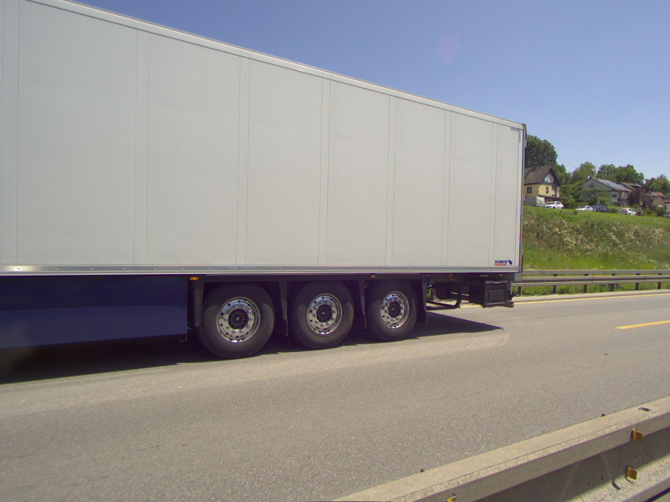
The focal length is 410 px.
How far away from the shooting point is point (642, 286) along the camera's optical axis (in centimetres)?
1760

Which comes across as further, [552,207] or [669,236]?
[669,236]

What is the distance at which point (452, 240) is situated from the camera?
7.31 m

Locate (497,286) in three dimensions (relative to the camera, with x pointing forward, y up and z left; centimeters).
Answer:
(843, -72, -339)

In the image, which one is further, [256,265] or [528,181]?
[528,181]

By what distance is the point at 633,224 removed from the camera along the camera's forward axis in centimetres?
5013

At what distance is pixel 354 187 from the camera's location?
20.7 ft

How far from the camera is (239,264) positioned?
551cm

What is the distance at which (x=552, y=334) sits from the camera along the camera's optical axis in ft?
24.1

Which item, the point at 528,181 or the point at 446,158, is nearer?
the point at 446,158

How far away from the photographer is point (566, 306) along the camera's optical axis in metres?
11.2

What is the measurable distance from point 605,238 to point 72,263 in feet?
152

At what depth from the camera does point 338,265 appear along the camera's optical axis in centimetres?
626

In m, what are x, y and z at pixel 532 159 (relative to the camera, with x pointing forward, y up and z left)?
(8.29, 1.81, -4.04)

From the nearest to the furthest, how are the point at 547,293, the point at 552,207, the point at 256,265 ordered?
1. the point at 256,265
2. the point at 547,293
3. the point at 552,207

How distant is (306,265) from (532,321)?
5.59m

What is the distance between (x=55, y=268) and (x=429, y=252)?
5278 mm

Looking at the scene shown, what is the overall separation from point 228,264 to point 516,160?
5963mm

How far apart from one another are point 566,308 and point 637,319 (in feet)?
5.35

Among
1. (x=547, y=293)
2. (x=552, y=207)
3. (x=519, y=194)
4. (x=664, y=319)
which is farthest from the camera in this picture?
(x=552, y=207)

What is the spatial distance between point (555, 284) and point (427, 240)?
1139cm

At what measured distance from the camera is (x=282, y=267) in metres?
5.85

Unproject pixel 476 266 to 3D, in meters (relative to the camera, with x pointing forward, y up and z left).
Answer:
(7.62, -0.27, -2.65)
